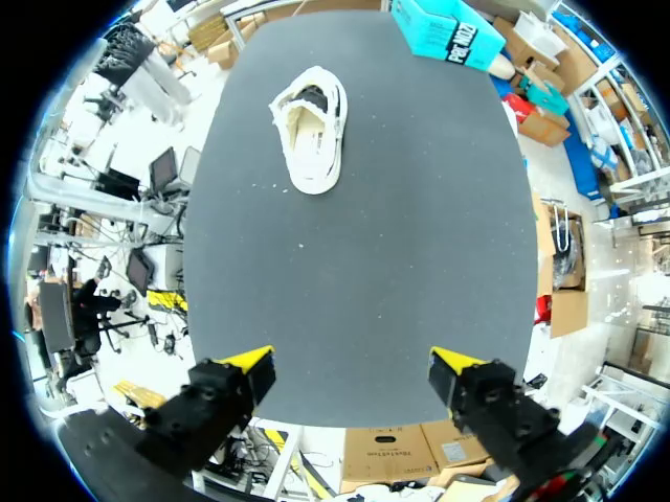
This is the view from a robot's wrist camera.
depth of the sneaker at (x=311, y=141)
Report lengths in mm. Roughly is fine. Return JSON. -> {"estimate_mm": 311}
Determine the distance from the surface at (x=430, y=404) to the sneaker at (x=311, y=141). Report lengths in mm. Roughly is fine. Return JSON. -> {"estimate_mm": 499}
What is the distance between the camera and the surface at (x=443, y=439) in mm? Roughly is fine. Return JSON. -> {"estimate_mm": 600}
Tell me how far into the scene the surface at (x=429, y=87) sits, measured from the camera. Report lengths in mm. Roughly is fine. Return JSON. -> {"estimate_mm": 330}
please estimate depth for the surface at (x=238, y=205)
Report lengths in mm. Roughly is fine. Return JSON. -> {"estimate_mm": 335}
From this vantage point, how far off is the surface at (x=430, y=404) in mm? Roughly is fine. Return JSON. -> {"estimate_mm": 324}
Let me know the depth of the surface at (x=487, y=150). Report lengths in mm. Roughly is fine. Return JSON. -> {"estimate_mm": 325}
